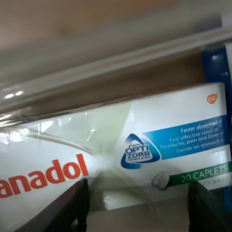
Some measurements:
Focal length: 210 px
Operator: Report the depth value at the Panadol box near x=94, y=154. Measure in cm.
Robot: Maybe 9.1 cm.
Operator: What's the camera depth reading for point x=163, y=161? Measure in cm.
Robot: Approximately 8.9 cm.
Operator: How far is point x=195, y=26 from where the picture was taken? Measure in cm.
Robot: 10.5 cm from the camera.
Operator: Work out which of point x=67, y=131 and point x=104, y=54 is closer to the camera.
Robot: It looks like point x=67, y=131 is nearer.
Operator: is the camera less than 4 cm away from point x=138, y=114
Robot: Nope.
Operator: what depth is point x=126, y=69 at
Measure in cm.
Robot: Approximately 11.1 cm.
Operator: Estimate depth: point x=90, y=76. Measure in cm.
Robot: Looks like 11.2 cm.
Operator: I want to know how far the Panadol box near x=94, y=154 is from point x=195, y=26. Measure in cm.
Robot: It comes to 8.3 cm.
